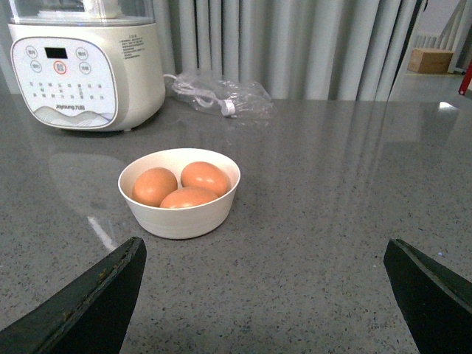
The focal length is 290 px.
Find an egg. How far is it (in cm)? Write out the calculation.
Location: (199, 173)
Opposite edges: (182, 170), (229, 184)
Size in pixels = sqrt((229 - 182)^2 + (184 - 170)^2) = 49 px
Actual size ≈ 5.3 cm
Distance = focal length * actual size / size in pixels = 290 * 5.3 / 49 = 31.4 cm
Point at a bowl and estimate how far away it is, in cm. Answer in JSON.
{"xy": [184, 223], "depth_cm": 25.5}
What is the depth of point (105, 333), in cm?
7.7
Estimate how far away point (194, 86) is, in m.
0.673
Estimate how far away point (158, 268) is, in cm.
24.9
